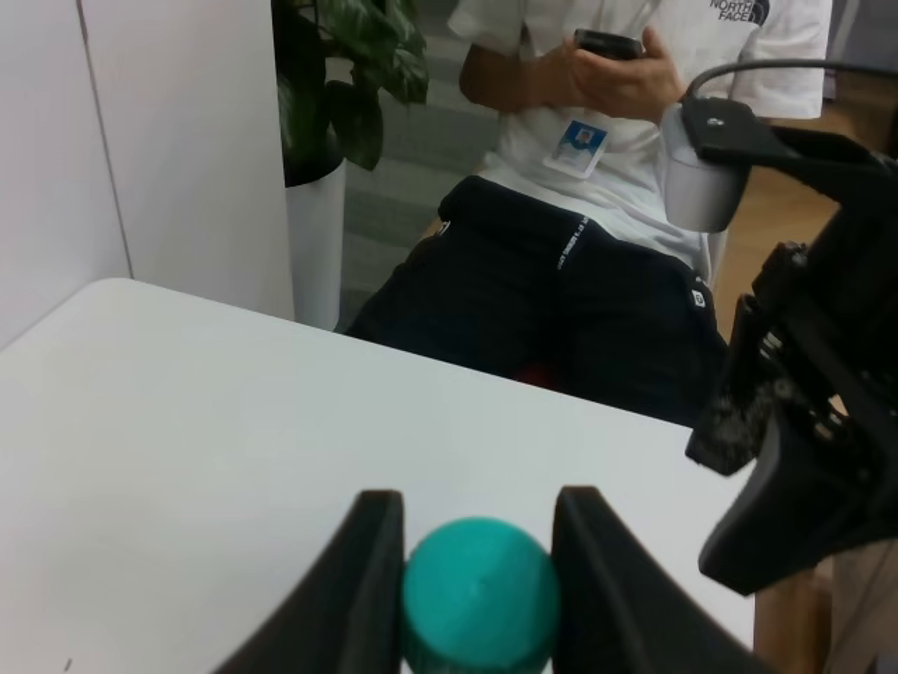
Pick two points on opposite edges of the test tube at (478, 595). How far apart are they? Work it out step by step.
True size ≈ 2.0 cm
Endpoints: (403, 595), (559, 595)
Size in pixels = 559 - 403 = 156 px
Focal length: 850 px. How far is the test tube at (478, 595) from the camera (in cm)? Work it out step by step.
Distance = focal length × true size / size in pixels = 850 × 2.0 / 156 = 10.9 cm
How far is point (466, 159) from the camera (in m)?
2.06
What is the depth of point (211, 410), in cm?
61.0
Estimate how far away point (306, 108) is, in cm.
106.8
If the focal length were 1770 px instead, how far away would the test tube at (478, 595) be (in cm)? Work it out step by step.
Distance = focal length × true size / size in pixels = 1770 × 2.0 / 156 = 22.7 cm
